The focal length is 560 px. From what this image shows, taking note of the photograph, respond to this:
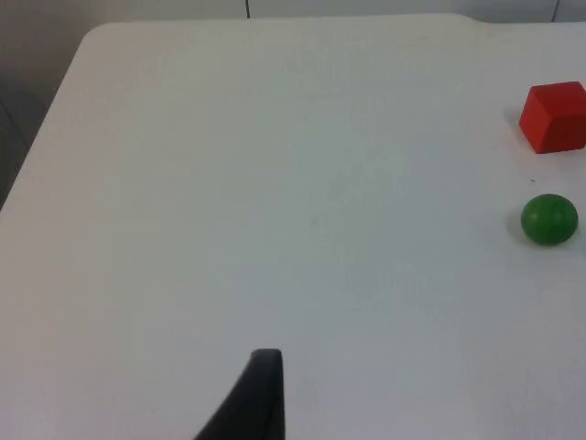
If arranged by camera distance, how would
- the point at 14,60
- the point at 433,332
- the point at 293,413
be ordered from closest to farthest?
the point at 293,413 < the point at 433,332 < the point at 14,60

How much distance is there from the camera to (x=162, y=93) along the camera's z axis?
0.644 m

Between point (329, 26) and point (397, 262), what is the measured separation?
0.382m

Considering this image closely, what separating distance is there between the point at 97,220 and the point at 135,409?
194mm

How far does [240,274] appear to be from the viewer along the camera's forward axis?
0.477 m

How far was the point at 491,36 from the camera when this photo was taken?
696 millimetres

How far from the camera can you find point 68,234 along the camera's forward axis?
0.512 metres

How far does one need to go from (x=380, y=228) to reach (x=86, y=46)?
45.9 centimetres

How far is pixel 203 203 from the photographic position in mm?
531

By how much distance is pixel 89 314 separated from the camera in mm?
455

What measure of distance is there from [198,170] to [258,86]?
14.7 centimetres

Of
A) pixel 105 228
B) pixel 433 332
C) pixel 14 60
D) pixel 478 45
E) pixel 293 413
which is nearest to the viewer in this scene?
pixel 293 413

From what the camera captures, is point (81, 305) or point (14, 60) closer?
point (81, 305)

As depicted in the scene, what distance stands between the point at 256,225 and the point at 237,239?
24 mm

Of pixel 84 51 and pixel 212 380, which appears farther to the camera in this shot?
pixel 84 51

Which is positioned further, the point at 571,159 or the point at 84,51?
the point at 84,51

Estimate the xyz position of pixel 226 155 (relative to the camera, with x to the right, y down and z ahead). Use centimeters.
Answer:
(-7.2, -7.6, 57.4)

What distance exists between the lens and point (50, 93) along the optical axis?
2.730 feet

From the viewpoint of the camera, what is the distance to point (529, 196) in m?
0.523

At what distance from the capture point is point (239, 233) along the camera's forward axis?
1.659 ft

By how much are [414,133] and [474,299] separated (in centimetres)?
20.6

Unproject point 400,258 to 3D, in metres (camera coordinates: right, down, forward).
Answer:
(0.089, 0.024, 0.483)

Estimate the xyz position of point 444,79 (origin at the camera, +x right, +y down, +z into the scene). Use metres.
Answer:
(0.169, -0.172, 0.644)
